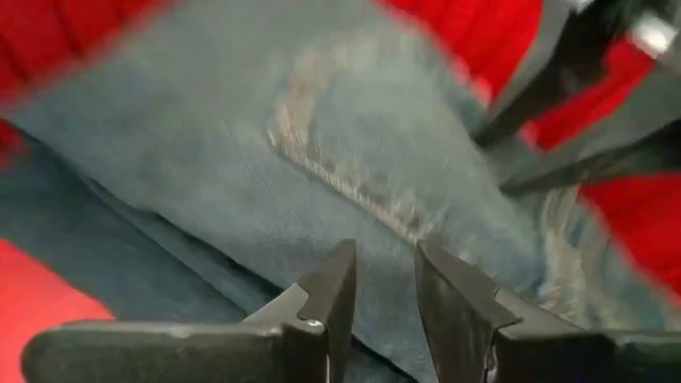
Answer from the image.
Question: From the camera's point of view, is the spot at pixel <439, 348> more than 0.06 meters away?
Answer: Yep

